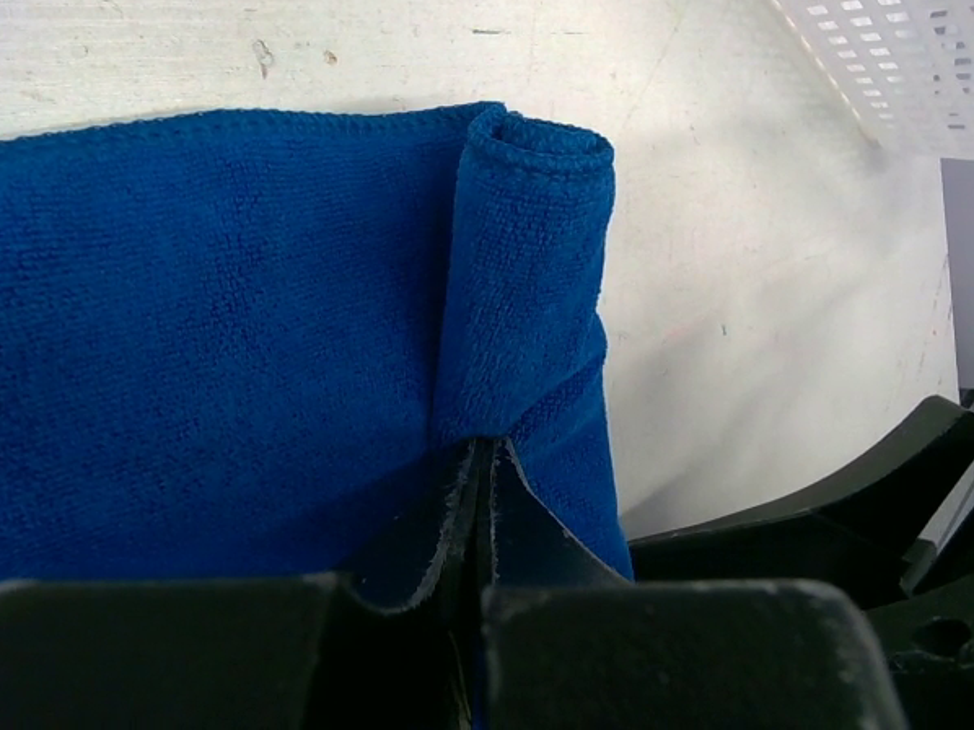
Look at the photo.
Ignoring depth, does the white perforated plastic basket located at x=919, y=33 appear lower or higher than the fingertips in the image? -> Higher
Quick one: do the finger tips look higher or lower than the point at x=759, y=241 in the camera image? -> Lower
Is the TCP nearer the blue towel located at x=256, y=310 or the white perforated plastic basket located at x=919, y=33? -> The blue towel
